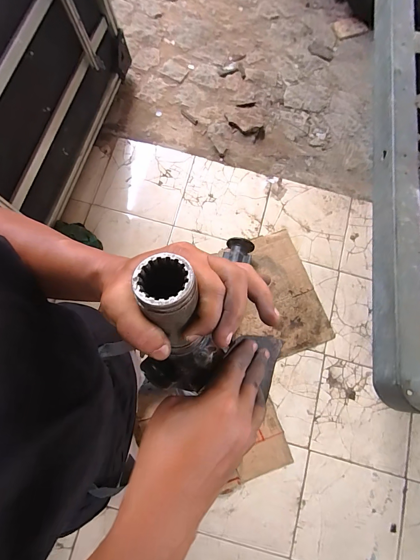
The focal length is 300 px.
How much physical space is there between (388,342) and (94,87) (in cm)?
155.1

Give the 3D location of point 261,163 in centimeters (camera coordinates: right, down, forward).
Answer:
(25.0, -57.7, 161.9)

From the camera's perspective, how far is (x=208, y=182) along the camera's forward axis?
158.4 cm

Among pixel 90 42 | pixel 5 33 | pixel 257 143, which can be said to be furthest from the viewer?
pixel 257 143

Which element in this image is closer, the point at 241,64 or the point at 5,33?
the point at 5,33

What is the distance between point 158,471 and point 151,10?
2.393 meters

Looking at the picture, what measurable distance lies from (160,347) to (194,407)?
4.9 centimetres

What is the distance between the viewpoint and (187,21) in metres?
1.892

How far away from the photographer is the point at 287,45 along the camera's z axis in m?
1.895

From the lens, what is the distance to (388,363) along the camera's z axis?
2.448 ft

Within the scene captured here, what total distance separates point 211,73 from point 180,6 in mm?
509

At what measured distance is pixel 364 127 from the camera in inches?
67.49

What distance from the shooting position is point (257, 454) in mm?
1139

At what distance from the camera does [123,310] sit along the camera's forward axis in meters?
0.190

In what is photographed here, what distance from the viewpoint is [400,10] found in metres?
1.108

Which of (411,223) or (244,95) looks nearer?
(411,223)

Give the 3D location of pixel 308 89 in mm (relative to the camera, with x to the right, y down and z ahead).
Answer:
(531, -1029, 1818)

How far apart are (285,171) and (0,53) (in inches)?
48.28

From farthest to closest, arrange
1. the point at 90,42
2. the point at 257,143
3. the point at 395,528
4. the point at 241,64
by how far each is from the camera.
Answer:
the point at 241,64 → the point at 257,143 → the point at 90,42 → the point at 395,528

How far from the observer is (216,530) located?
3.504ft

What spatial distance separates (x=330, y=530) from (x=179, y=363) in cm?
132.9

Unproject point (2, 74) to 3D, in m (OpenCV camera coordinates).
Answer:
(-0.708, -0.685, 1.056)

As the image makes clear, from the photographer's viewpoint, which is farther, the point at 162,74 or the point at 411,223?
the point at 162,74
